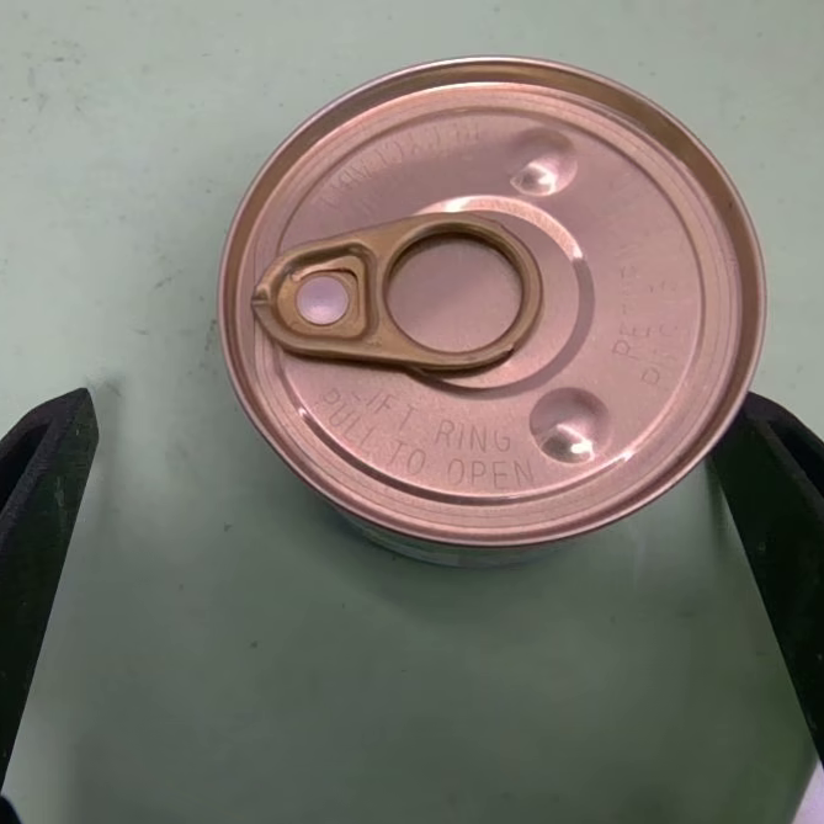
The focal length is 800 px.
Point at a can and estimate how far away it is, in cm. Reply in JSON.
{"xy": [495, 281], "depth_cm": 10.2}
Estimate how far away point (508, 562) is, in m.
0.125
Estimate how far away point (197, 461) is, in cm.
13.5
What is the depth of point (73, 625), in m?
0.131
